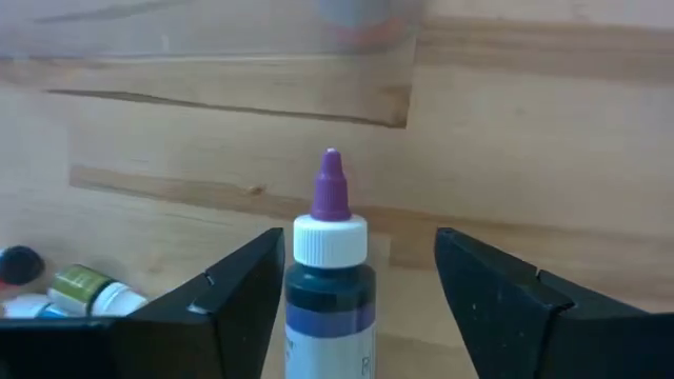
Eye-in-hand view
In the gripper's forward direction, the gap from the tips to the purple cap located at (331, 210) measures 1 centimeter.
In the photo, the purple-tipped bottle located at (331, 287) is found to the left of the gripper.
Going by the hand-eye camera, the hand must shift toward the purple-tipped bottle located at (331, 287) down.
